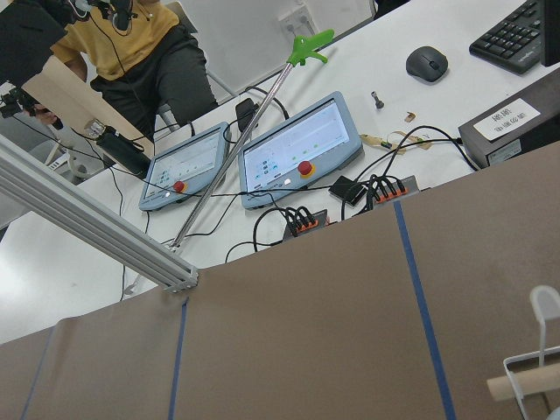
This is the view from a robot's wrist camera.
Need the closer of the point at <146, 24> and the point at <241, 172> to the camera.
Pretty sure it's the point at <241, 172>.

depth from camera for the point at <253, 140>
About 40.3 inches.

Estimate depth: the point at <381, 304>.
The depth is 20.7 inches.

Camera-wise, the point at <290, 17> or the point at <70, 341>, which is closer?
The point at <70, 341> is in front.

